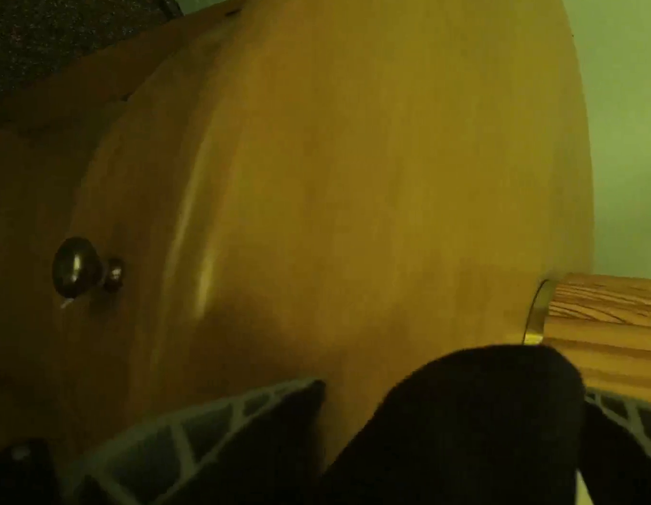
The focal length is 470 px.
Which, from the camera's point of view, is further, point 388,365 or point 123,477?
point 388,365

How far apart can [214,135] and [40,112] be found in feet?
1.412

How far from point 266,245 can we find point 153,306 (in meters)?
0.027

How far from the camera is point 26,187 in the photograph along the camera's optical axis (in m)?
0.514

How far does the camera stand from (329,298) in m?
0.128

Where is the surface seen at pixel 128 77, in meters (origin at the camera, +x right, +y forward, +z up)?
(-0.137, 0.328, 0.119)

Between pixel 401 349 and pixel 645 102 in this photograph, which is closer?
pixel 401 349

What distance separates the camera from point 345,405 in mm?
135

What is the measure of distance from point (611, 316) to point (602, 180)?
375 millimetres

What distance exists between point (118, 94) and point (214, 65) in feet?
0.914

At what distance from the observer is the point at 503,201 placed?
223 millimetres

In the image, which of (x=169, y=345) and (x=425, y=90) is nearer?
(x=169, y=345)

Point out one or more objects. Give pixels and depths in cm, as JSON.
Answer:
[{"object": "round wooden side table", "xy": [384, 120], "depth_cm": 14.2}]

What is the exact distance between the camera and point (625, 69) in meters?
0.441

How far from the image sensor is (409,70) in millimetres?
150

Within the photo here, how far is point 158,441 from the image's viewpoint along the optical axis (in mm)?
83

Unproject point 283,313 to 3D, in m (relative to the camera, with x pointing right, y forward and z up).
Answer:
(-0.010, 0.115, -0.015)

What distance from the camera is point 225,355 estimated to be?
103mm
